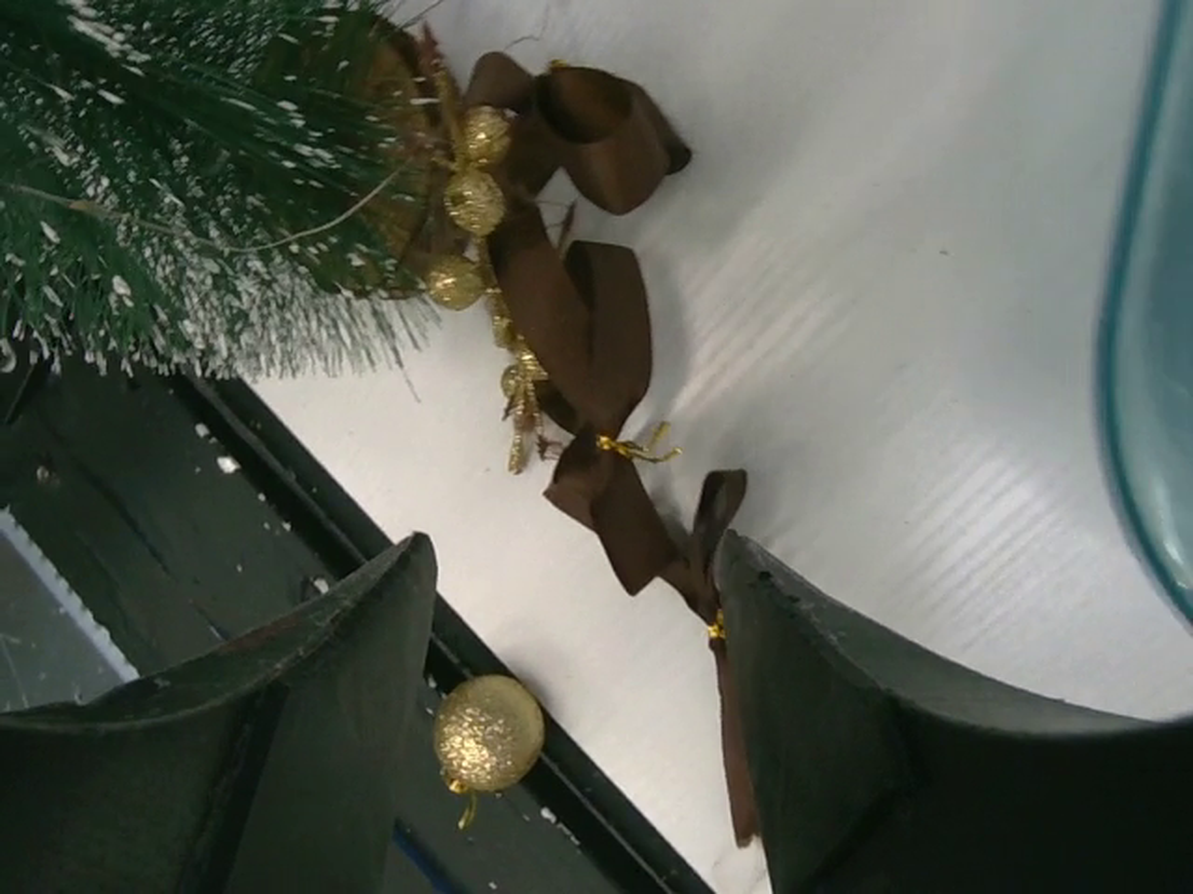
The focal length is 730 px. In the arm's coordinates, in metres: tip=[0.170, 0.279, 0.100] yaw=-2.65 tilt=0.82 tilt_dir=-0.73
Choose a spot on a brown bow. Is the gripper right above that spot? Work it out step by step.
Brown bow: pixel (589, 326)
Going straight down, the gripper lands at: (676, 487)
Gap right in the image ~ -0.018 m
Gap up in the image ~ 0.048 m
Image right, in the arm's axes = (cos(yaw), sin(yaw)) = (cos(-2.65), sin(-2.65)) = (-0.882, -0.472)
Image up, in the arm's axes = (-sin(yaw), cos(yaw)) = (0.472, -0.882)
Move = gap right * image right + gap up * image up = -0.018 * (-0.882, -0.472) + 0.048 * (0.472, -0.882) = (0.039, -0.034) m
Goal = tip + move = (0.170, 0.279) + (0.039, -0.034) = (0.209, 0.245) m
Distance to move = sqrt(0.039**2 + (-0.034)**2) = 0.052 m
Lined up (within 0.02 m)? 0.052 >= 0.02, so no
